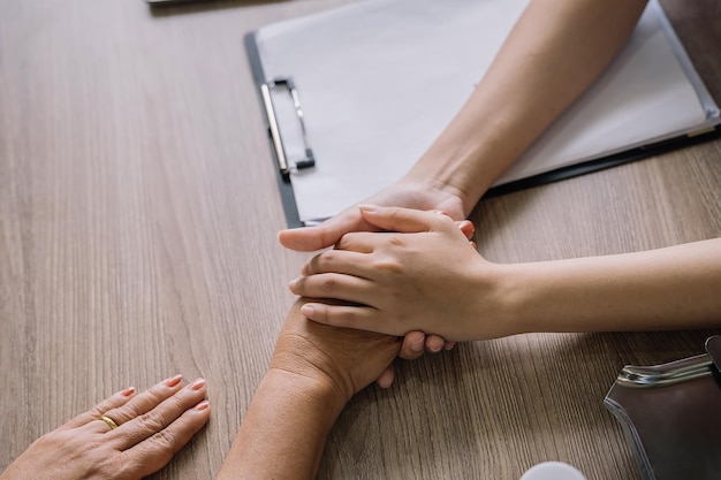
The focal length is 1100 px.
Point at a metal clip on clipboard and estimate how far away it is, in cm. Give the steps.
Location: (276, 130)
Edges: (274, 78), (295, 168)
Size in pixels = √((295 - 274)² + (168 - 78)²) = 92 px
True size ≈ 8.5 cm
Distance = focal length × true size / size in pixels = 1100 × 8.5 / 92 = 101.6 cm
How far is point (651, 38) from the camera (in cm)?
104.6
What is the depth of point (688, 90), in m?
1.00
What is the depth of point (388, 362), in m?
0.89
